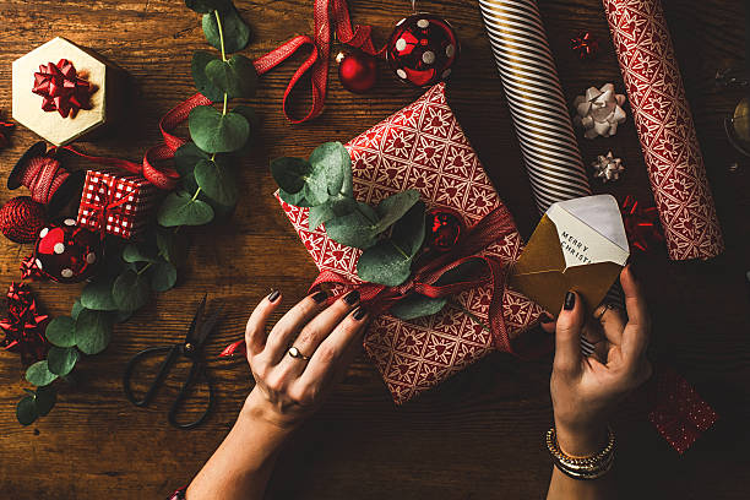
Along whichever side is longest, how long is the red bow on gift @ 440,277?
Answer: 28.3 cm
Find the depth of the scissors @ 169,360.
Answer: 75.7 cm
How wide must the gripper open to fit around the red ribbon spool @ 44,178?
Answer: 6.7 cm
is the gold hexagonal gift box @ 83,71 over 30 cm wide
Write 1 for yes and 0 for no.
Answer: 0
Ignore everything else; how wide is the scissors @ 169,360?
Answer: 8.5 cm
